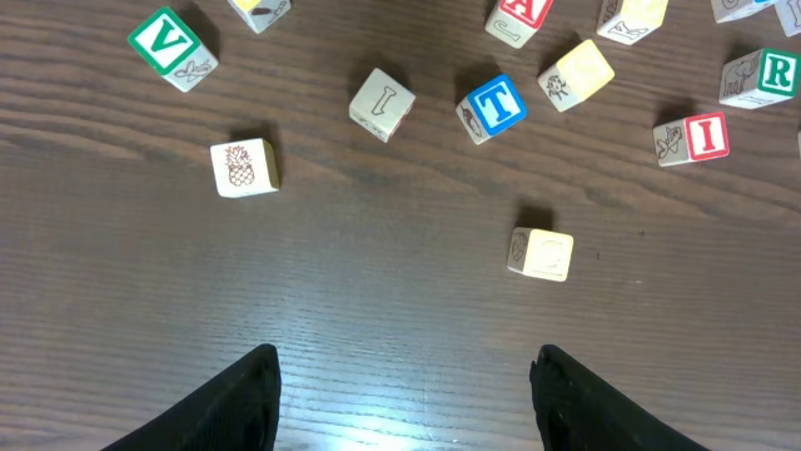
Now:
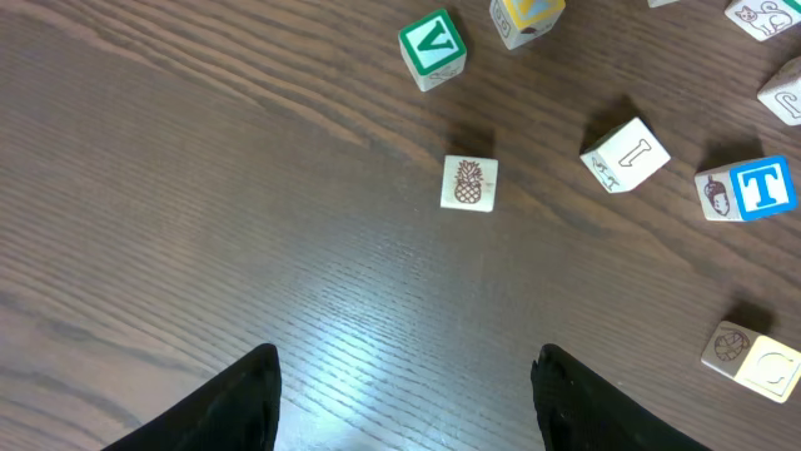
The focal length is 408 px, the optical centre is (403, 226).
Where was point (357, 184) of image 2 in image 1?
[145, 198]
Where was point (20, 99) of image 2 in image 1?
out of view
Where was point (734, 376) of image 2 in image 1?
[523, 271]
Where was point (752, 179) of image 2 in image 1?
[487, 99]
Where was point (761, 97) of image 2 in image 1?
[487, 29]
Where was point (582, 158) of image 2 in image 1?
[351, 117]
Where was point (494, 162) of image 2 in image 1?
[259, 140]
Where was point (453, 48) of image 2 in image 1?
[187, 42]
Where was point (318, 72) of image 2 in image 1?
[69, 95]
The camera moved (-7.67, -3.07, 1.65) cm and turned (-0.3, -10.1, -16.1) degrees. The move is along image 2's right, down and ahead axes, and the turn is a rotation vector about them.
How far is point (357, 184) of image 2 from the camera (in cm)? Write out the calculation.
In image 1: (145, 198)
Lens distortion: small
Corrected for the turn = (145, 198) rotated by (0.3, 10.1, 16.1) degrees = (252, 143)
Parallax in x = 252 - 357 = -105 px
Pixels from centre = 252 - 403 = -151 px
Depth = (focal length · move right - pixels from centre · move ahead) / parallax = (408 · (-7.67) - (-151) · 1.65) / (-105) = (-3129.36 - (-249.15)) / (-105) = -2880.21 / (-105) = 27.4 cm
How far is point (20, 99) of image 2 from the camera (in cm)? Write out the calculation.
In image 1: out of view, so can't triangulate
Estimated depth ≈ 28.3 cm
